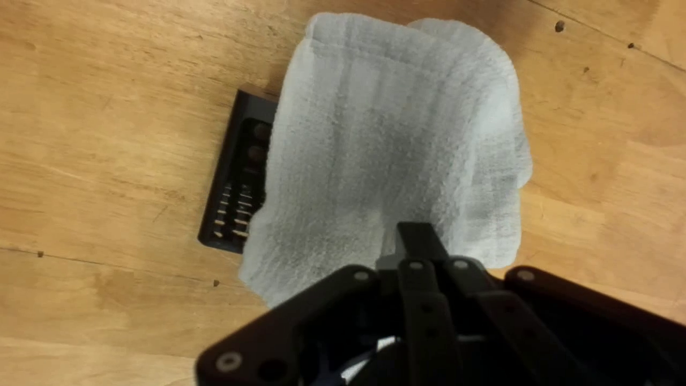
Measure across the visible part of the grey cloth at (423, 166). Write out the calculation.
Real size: about 12.7 cm
Opposite edges: (268, 157), (531, 173)
Apparent size = sqrt((531 - 268)^2 + (173 - 157)^2) = 263 px
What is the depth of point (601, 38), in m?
0.351
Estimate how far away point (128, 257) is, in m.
0.322
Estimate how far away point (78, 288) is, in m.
0.321
